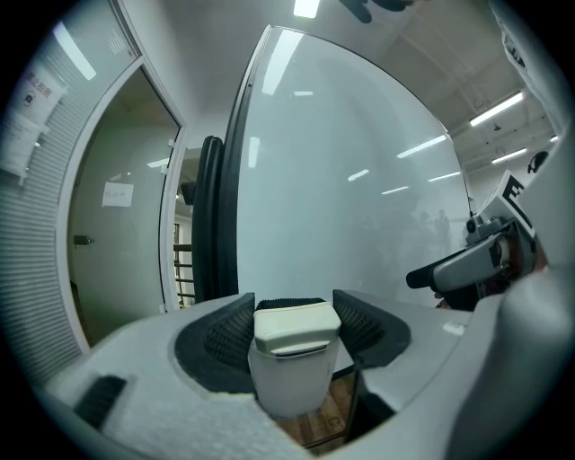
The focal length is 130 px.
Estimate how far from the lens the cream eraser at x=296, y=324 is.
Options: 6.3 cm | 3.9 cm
6.3 cm
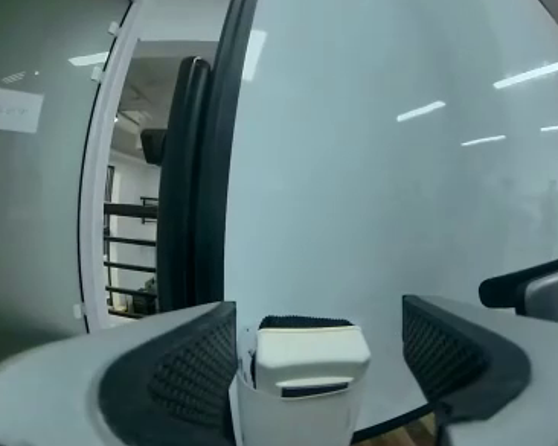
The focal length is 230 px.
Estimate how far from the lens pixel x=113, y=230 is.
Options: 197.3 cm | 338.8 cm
338.8 cm
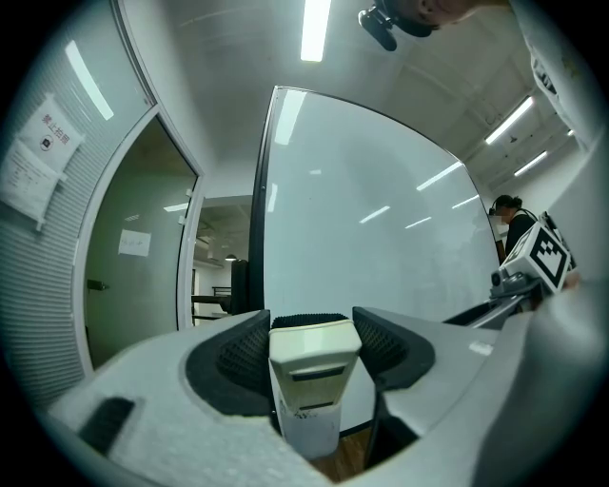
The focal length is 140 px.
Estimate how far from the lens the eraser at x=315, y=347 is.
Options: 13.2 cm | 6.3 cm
6.3 cm
